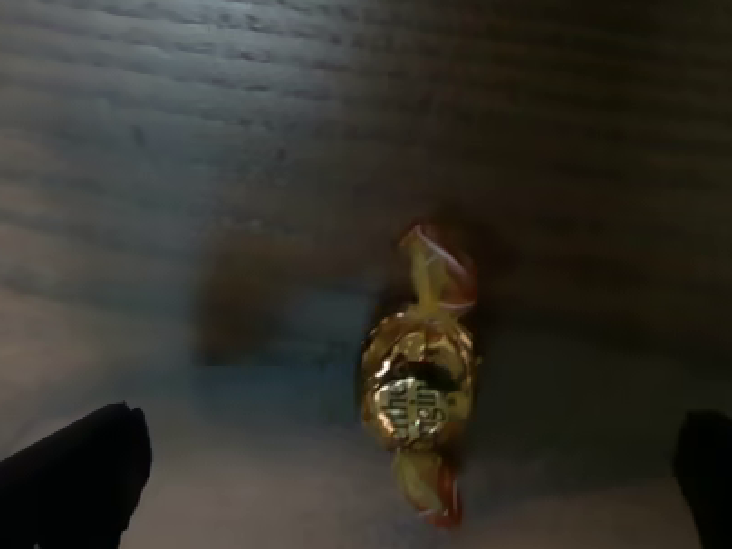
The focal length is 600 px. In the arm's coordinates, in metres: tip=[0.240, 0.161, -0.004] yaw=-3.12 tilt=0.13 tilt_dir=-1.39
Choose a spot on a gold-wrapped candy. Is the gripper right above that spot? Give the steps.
Gold-wrapped candy: pixel (419, 375)
Going straight down, the gripper lands at: (420, 410)
Gap right in the image ≈ -0.001 m
Gap up in the image ≈ 0.007 m
Image right, in the arm's axes = (cos(yaw), sin(yaw)) = (cos(-3.12), sin(-3.12)) = (-1.000, -0.022)
Image up, in the arm's axes = (-sin(yaw), cos(yaw)) = (0.022, -1.000)
Move = gap right × image right + gap up × image up = -0.001 × (-1.000, -0.022) + 0.007 × (0.022, -1.000) = (0.001, -0.007) m
Target = tip + move = (0.240, 0.161) + (0.001, -0.007) = (0.241, 0.154) m
Distance to move = √(0.001² + (-0.007)²) = 0.007 m
Lined up (within 0.02 m)? 0.007 < 0.02, so yes
